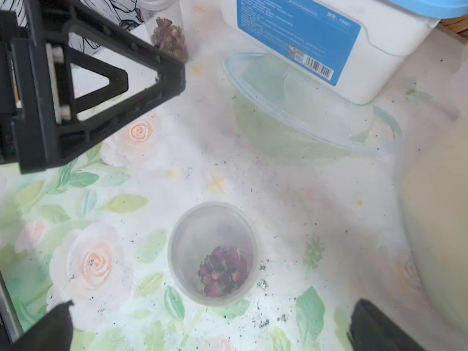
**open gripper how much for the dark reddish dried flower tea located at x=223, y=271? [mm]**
54 millimetres

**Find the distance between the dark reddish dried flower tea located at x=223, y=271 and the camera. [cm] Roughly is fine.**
32 centimetres

